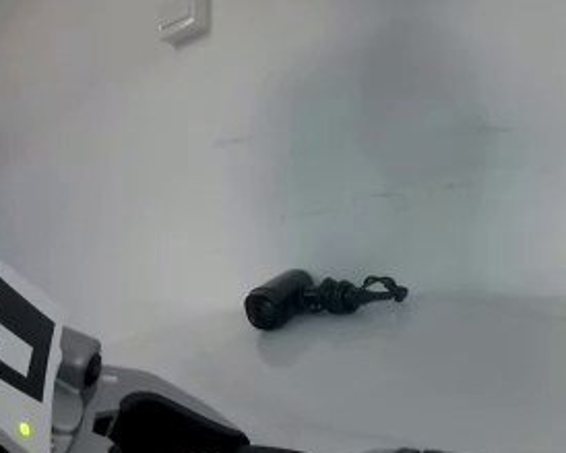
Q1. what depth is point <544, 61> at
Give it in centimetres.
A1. 36.8 centimetres

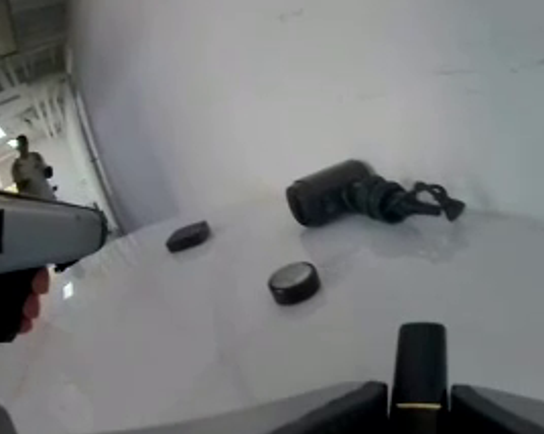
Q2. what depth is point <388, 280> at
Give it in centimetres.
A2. 27.4 centimetres

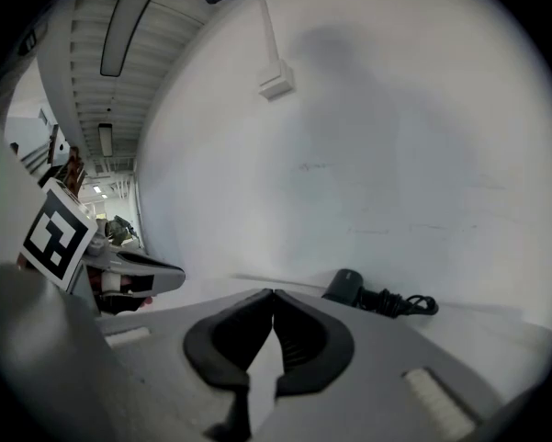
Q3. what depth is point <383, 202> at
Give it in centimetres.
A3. 24.1 centimetres

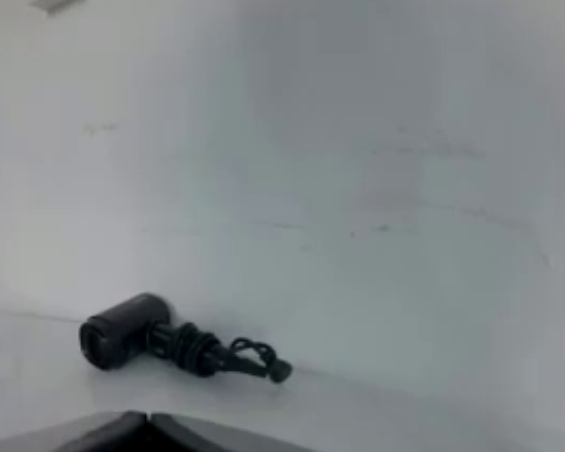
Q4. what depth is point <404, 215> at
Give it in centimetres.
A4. 36.9 centimetres

